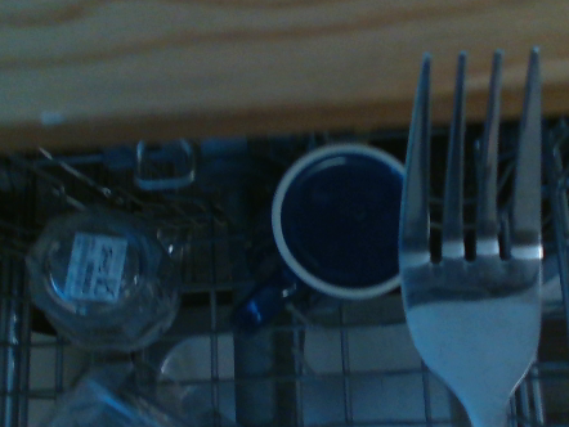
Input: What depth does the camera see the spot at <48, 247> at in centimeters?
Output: That's 39.6 centimeters.
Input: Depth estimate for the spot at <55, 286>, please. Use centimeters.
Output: It's roughly 39.3 centimeters from the lens.
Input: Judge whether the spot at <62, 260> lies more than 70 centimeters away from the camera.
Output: no
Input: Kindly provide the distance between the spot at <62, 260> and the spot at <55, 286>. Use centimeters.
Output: approx 1.3 centimeters
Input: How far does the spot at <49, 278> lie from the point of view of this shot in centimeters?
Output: Maybe 39.4 centimeters.
